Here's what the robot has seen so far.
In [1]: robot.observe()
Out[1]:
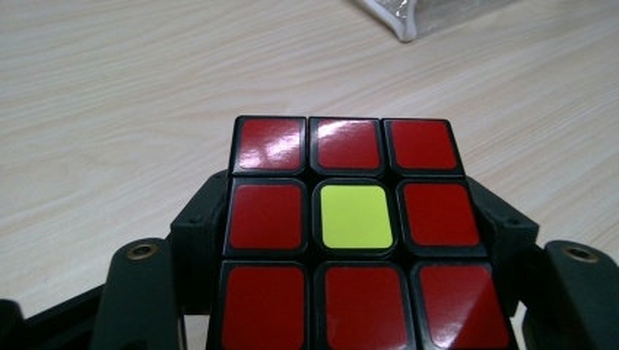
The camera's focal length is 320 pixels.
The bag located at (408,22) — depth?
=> Roughly 9.9 in.
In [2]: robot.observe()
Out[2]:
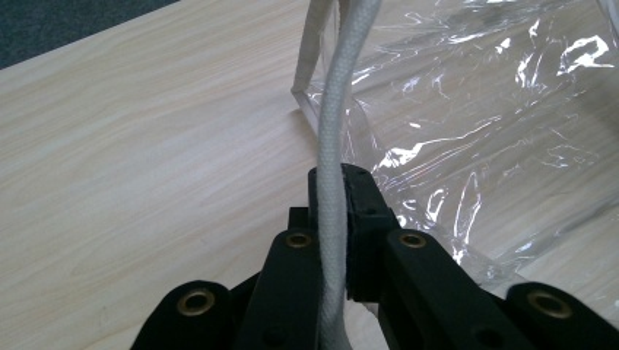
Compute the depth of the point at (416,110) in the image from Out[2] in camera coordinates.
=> The depth is 10.6 in.
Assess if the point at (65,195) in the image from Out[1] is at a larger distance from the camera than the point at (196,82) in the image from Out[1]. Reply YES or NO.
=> NO
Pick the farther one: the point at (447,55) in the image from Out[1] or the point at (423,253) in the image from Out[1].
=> The point at (447,55) in the image from Out[1] is further away.
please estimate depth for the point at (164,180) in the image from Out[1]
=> 6.8 in.
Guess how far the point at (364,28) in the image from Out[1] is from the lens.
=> Roughly 10.4 in from the viewpoint.
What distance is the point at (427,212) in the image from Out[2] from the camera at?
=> That's 9.8 in.
